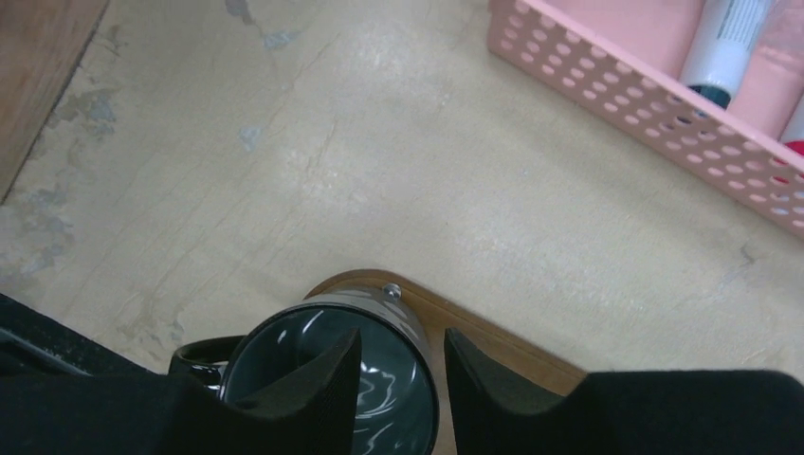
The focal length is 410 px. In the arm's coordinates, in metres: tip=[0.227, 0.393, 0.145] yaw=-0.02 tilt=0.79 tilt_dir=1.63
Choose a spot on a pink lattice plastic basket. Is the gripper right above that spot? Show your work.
Pink lattice plastic basket: at (545, 35)
Where the gripper would land: (408, 322)
Error right in the picture ≈ 0.070 m
Error up in the picture ≈ 0.143 m
Picture right, in the arm's axes = (cos(yaw), sin(yaw)) = (cos(-0.02), sin(-0.02)) = (1.000, -0.020)
Picture up, in the arm's axes = (-sin(yaw), cos(yaw)) = (0.020, 1.000)
Move = error right * picture right + error up * picture up = 0.070 * (1.000, -0.020) + 0.143 * (0.020, 1.000) = (0.073, 0.142) m
Target = tip + move = (0.227, 0.393) + (0.073, 0.142) = (0.300, 0.535) m
Length of the move = sqrt(0.073^2 + 0.142^2) = 0.160 m
Lined up (within 0.02 m)? 0.160 >= 0.02, so no
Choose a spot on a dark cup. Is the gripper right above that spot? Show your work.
Dark cup: at (238, 364)
Where the gripper would land: (408, 322)
Error right in the picture ≈ -0.070 m
Error up in the picture ≈ -0.016 m
Picture right, in the arm's axes = (cos(yaw), sin(yaw)) = (cos(-0.02), sin(-0.02)) = (1.000, -0.020)
Picture up, in the arm's axes = (-sin(yaw), cos(yaw)) = (0.020, 1.000)
Move = error right * picture right + error up * picture up = -0.070 * (1.000, -0.020) + (-0.016) * (0.020, 1.000) = (-0.070, -0.015) m
Target = tip + move = (0.227, 0.393) + (-0.070, -0.015) = (0.157, 0.378) m
Length of the move = sqrt((-0.070)^2 + (-0.015)^2) = 0.072 m
Lined up (within 0.02 m)? 0.072 >= 0.02, so no
